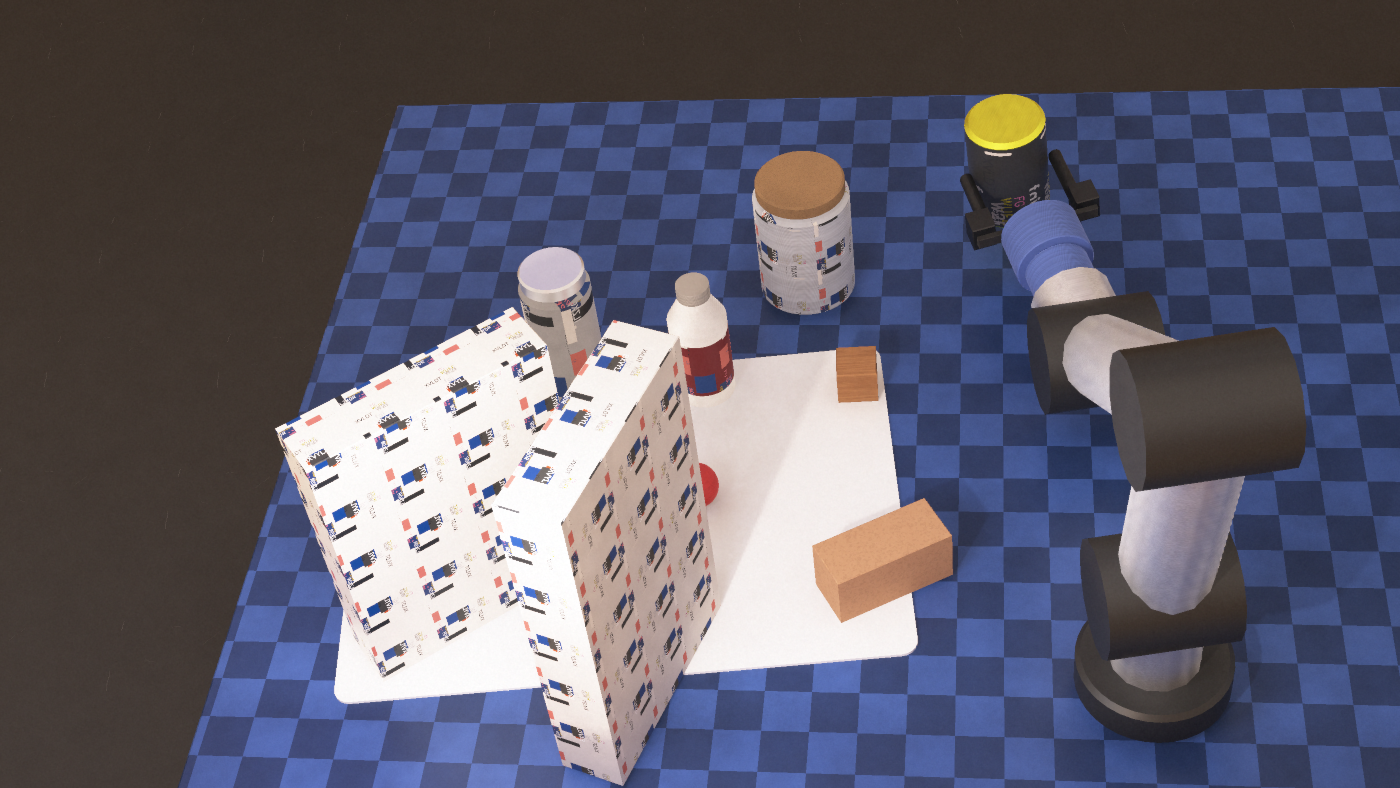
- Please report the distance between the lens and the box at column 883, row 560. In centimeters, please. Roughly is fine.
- 161 cm.
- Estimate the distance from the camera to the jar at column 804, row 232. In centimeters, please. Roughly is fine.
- 181 cm.
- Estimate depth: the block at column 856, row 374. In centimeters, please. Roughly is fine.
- 178 cm.
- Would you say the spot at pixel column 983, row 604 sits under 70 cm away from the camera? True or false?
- False.
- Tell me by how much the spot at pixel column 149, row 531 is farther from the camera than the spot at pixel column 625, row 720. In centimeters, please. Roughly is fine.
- 149 cm.
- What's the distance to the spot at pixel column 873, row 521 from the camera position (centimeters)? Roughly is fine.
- 164 cm.
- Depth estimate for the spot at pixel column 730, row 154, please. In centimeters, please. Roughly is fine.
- 207 cm.
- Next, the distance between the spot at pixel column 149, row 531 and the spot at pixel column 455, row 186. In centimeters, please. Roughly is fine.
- 118 cm.
